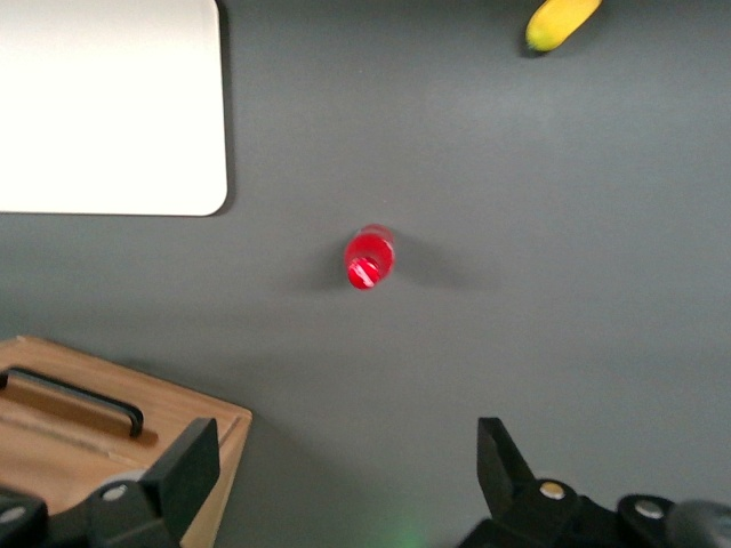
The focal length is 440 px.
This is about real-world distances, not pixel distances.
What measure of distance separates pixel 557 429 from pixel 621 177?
0.342 meters

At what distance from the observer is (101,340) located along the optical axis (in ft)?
1.951

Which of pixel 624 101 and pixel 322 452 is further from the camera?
pixel 322 452

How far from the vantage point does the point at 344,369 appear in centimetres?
59.1

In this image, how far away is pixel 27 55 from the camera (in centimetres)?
52.0

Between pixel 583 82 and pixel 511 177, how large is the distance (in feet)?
0.434

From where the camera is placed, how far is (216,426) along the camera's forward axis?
15.0cm

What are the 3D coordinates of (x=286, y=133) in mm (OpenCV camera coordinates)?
(-102, -171, 528)

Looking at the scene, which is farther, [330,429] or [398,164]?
[330,429]

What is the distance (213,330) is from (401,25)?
443 millimetres

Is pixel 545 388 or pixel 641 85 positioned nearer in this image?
pixel 641 85

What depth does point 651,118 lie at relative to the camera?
1.677 feet

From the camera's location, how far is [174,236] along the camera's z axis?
560mm

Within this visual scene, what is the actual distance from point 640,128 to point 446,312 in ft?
1.041

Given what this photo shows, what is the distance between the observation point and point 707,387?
22.86 inches

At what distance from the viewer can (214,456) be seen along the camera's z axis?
14.2 centimetres

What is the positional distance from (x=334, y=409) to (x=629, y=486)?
0.432 metres

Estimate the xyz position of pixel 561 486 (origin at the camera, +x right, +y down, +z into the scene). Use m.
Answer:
(0.042, 0.046, 0.095)

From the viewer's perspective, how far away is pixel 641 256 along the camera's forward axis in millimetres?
546

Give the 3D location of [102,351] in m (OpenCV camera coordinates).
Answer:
(-0.367, 0.105, 0.597)

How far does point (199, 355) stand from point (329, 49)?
423 millimetres
